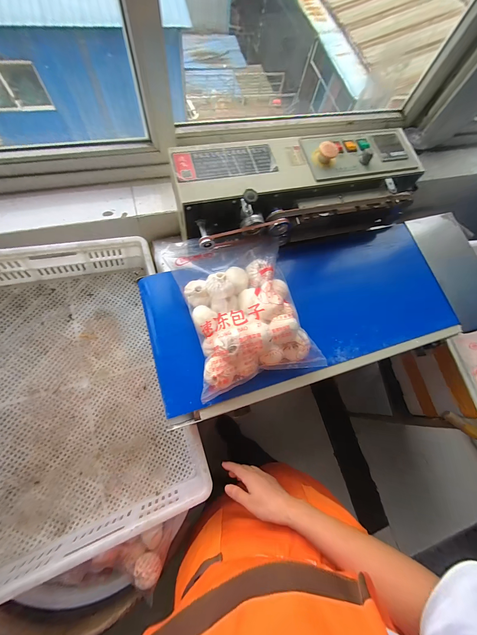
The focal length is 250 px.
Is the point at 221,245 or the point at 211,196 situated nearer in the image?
the point at 211,196

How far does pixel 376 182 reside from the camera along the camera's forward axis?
20.36 inches

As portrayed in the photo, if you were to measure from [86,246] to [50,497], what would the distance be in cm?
51.2

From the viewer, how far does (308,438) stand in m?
1.196

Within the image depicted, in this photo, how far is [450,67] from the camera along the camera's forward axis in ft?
2.068

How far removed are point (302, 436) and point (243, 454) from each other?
292mm

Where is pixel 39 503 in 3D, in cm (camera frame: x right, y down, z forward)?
(-37.4, 34.9, 46.3)

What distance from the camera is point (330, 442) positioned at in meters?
1.251

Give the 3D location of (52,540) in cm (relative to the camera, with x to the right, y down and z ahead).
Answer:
(-33.6, 40.3, 44.5)

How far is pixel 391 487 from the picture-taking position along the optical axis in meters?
1.213

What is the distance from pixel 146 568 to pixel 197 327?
1.546 ft

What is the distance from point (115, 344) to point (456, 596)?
65.3 cm

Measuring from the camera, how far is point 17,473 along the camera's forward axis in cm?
46.5

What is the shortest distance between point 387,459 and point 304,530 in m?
1.173

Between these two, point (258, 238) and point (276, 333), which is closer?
point (276, 333)

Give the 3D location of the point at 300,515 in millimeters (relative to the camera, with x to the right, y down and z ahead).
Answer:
(97, 308, 384)

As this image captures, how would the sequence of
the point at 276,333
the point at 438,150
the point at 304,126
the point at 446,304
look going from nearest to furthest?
the point at 276,333 < the point at 446,304 < the point at 304,126 < the point at 438,150

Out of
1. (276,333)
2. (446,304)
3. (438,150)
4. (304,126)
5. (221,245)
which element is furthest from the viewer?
(438,150)

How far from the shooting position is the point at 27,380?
20.60 inches

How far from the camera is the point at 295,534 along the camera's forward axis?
0.405 m

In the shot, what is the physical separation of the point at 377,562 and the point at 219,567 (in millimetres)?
213

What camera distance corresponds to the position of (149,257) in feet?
1.909

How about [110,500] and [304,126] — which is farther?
[304,126]
